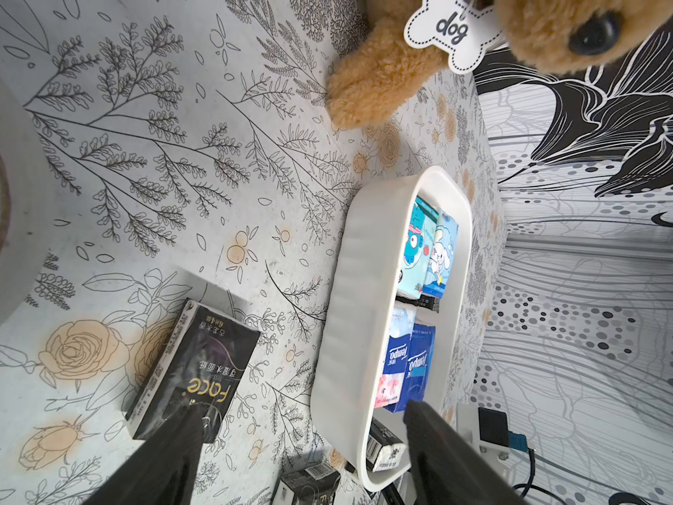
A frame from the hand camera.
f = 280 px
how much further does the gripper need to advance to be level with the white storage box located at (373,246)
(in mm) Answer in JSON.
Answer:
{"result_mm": 137}
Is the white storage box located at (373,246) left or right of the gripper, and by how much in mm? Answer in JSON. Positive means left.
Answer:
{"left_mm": -58}
